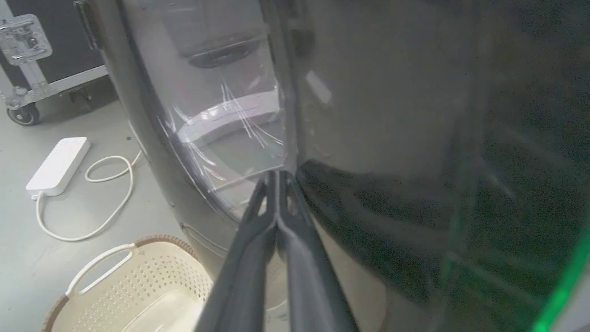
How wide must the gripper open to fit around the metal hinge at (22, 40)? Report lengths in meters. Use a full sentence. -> The metal hinge at (22, 40) is approximately 0.125 m in width.
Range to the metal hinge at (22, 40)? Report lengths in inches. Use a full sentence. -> The metal hinge at (22, 40) sits 31.7 in from the camera.
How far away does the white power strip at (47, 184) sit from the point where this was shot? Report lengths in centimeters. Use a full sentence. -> The camera sees the white power strip at (47, 184) at a depth of 76.2 cm.
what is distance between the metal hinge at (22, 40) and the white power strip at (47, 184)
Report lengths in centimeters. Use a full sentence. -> The white power strip at (47, 184) lies at a distance from the metal hinge at (22, 40) of about 45.2 cm.
